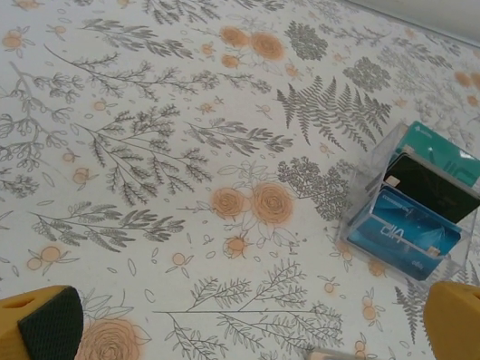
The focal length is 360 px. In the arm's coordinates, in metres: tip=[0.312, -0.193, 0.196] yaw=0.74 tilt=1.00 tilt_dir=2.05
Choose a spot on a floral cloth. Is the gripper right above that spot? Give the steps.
Floral cloth: at (172, 110)
Going straight down, the gripper lands at: (157, 343)
Error right in the picture ≈ -0.008 m, ignoring height (the point only appears right of the landing spot because of the viewpoint)
Error up in the picture ≈ 0.196 m
Picture right, in the arm's axes = (cos(yaw), sin(yaw)) = (cos(0.74), sin(0.74)) = (0.738, 0.674)
Picture up, in the arm's axes = (-sin(yaw), cos(yaw)) = (-0.674, 0.738)
Move = error right · picture right + error up · picture up = -0.008 · (0.738, 0.674) + 0.196 · (-0.674, 0.738) = (-0.138, 0.139) m
New position = tip + move = (0.312, -0.193) + (-0.138, 0.139) = (0.174, -0.054) m
Length of the move = √((-0.138)² + 0.139²) = 0.196 m
Lined up (within 0.02 m)? 0.196 ≥ 0.02, so no
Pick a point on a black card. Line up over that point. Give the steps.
Black card: at (409, 173)
Going straight down, the gripper lands at: (157, 343)
Error right in the picture ≈ 0.203 m
Error up in the picture ≈ 0.136 m
Picture right, in the arm's axes = (cos(yaw), sin(yaw)) = (cos(0.74), sin(0.74)) = (0.738, 0.674)
Picture up, in the arm's axes = (-sin(yaw), cos(yaw)) = (-0.674, 0.738)
Move = error right · picture right + error up · picture up = 0.203 · (0.738, 0.674) + 0.136 · (-0.674, 0.738) = (0.058, 0.237) m
New position = tip + move = (0.312, -0.193) + (0.058, 0.237) = (0.370, 0.044) m
Length of the move = √(0.058² + 0.237²) = 0.244 m
Already lined up (within 0.02 m)? 0.244 ≥ 0.02, so no
